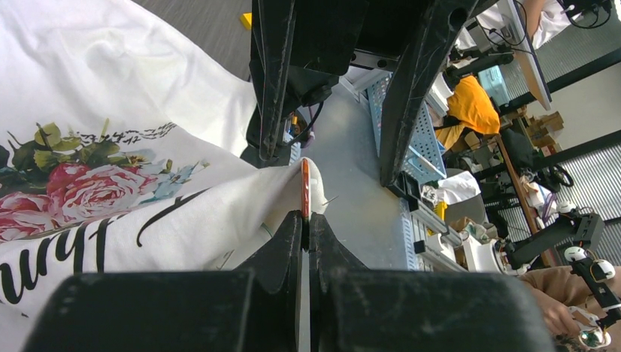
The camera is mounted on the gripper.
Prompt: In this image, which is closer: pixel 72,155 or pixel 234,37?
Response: pixel 72,155

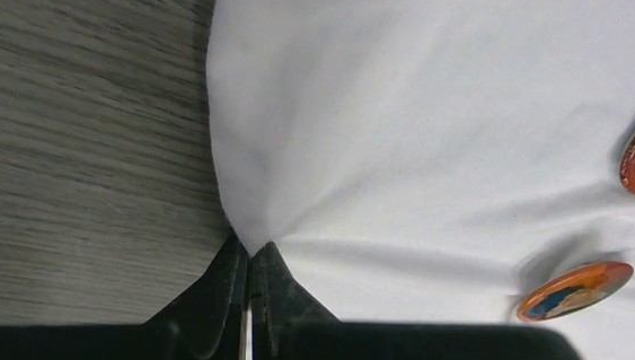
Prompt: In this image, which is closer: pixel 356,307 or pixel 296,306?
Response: pixel 296,306

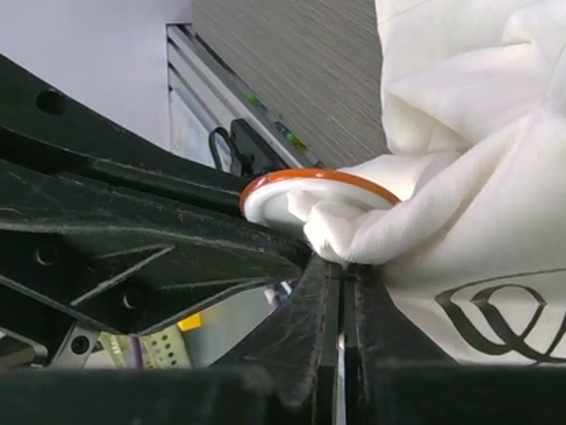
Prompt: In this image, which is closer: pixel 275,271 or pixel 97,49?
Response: pixel 275,271

